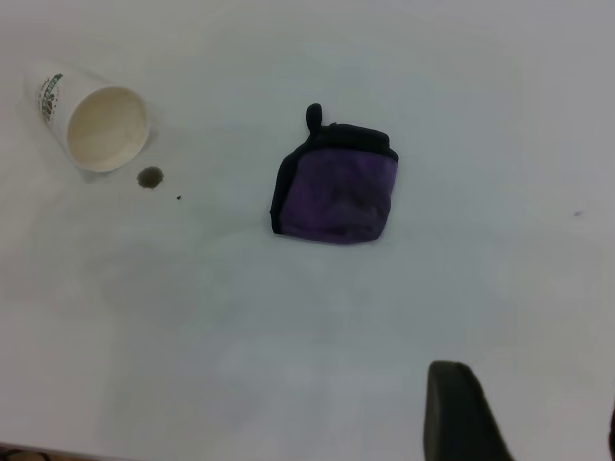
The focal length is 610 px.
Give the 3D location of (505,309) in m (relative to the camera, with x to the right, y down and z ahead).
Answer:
(0.161, 0.064, 0.498)

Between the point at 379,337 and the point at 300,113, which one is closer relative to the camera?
the point at 379,337

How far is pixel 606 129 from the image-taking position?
0.59 meters

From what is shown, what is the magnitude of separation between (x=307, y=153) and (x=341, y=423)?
9.92 inches

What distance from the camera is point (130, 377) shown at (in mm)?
485

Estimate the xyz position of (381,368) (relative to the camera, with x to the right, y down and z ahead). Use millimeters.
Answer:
(58, 108, 478)

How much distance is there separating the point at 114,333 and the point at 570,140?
0.45 metres

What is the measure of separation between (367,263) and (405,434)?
146 millimetres

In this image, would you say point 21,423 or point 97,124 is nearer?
point 21,423

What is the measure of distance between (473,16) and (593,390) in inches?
16.66

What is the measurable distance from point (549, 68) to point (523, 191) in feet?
0.53

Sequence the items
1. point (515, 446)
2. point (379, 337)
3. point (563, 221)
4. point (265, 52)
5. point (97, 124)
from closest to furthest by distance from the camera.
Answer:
point (515, 446), point (379, 337), point (563, 221), point (97, 124), point (265, 52)

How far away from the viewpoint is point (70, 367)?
0.49 metres

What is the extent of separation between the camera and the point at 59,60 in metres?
0.69

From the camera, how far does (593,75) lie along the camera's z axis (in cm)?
62.8

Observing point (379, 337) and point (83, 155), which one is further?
point (83, 155)

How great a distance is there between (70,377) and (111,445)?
6.8cm

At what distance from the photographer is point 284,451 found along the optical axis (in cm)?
44.9

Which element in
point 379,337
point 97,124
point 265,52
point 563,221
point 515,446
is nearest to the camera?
point 515,446

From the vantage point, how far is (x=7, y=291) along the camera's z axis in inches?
21.02

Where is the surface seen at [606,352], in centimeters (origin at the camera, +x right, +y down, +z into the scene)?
(23.0, 9.4, 47.5)

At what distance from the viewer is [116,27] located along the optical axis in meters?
0.71

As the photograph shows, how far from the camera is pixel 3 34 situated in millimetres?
717
